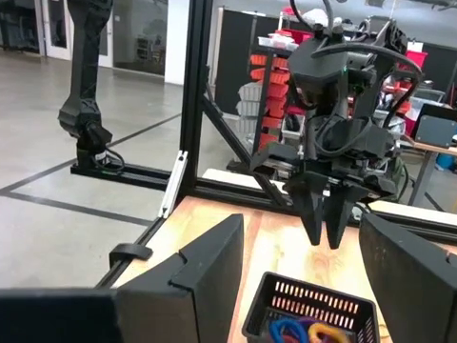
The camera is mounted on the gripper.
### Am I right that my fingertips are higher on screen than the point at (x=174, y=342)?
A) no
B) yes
B)

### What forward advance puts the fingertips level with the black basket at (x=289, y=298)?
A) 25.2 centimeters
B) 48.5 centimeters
A)

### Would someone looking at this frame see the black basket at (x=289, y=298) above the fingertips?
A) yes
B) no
B)

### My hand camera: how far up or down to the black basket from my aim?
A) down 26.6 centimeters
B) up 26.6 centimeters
A)

